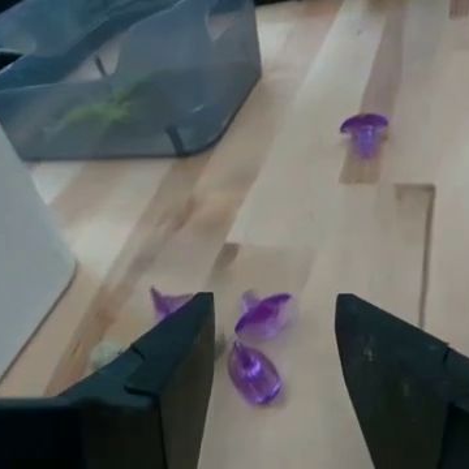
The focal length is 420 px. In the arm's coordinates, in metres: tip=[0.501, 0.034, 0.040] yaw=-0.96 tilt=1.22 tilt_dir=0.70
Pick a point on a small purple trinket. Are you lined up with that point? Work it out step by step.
Small purple trinket: pixel (253, 371)
Spot straight below the gripper: (300, 392)
Gap right in the picture: about -0.014 m
Gap up in the picture: about 0.008 m
Picture right, in the arm's axes = (cos(yaw), sin(yaw)) = (cos(-0.96), sin(-0.96)) = (0.574, -0.819)
Picture up, in the arm's axes = (-sin(yaw), cos(yaw)) = (0.819, 0.574)
Move = gap right * picture right + gap up * picture up = -0.014 * (0.574, -0.819) + 0.008 * (0.819, 0.574) = (-0.001, 0.016) m
Target = tip + move = (0.501, 0.034) + (-0.001, 0.016) = (0.500, 0.050) m
Length of the move = sqrt((-0.001)^2 + 0.016^2) = 0.016 m
Lined up (within 0.02 m)? 0.016 < 0.02, so yes
